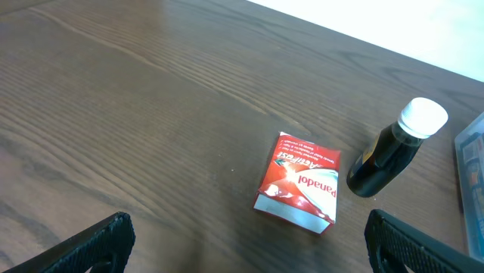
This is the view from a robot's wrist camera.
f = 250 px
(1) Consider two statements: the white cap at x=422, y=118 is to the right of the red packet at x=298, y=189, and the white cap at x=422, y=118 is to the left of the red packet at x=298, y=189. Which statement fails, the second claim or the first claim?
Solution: the second claim
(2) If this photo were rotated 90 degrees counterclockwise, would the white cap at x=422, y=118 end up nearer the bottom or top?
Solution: top
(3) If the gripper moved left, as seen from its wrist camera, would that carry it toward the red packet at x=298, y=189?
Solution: no
